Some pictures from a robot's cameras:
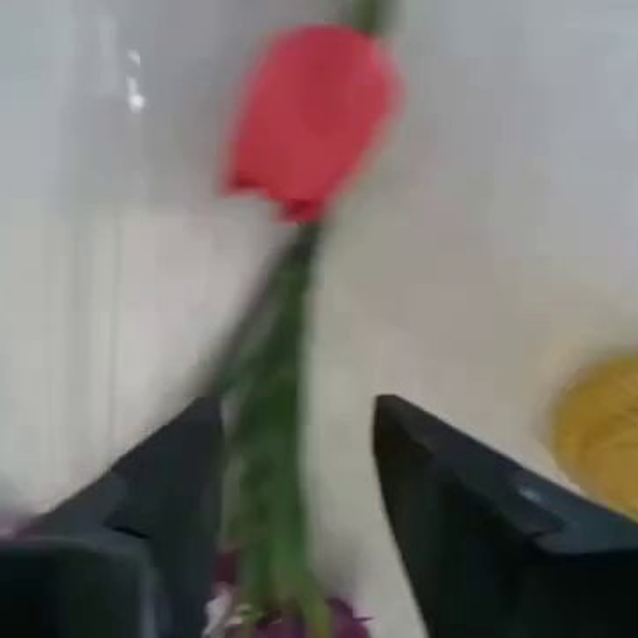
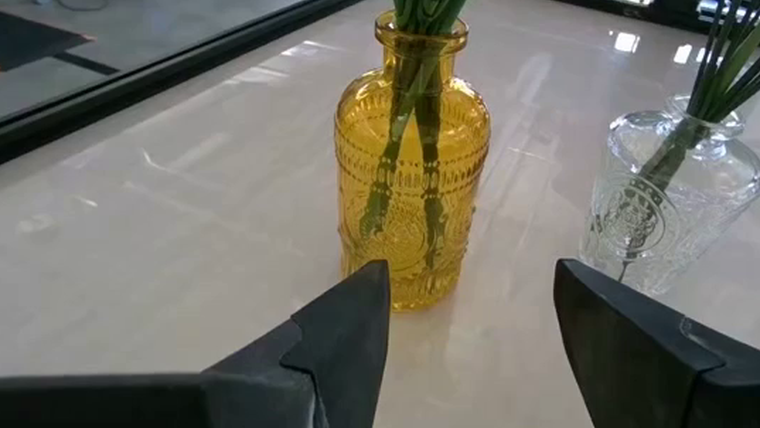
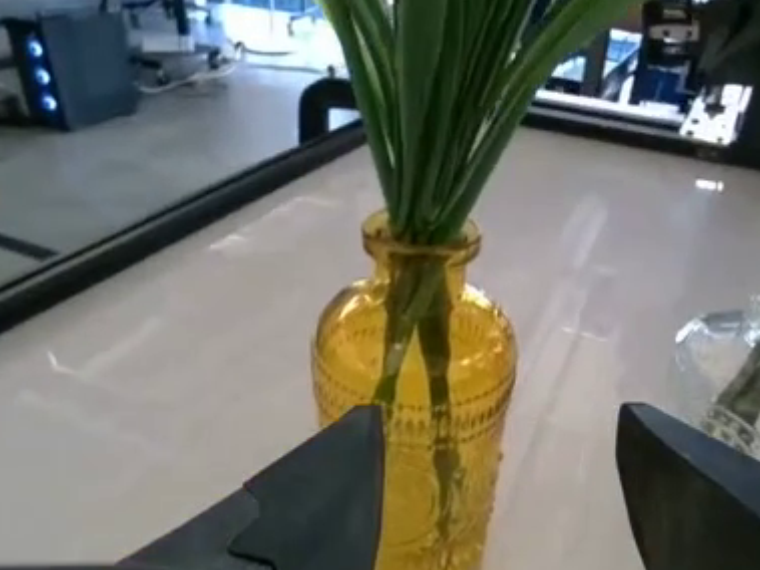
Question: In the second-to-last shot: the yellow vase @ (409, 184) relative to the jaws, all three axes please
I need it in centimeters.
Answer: 1.8 centimeters to the left, 0.2 centimeters up and 7.2 centimeters forward

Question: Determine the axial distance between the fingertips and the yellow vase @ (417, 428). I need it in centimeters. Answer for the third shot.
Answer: 6.9 centimeters

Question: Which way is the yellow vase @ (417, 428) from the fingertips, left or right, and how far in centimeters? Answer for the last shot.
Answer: 1.7 centimeters to the left

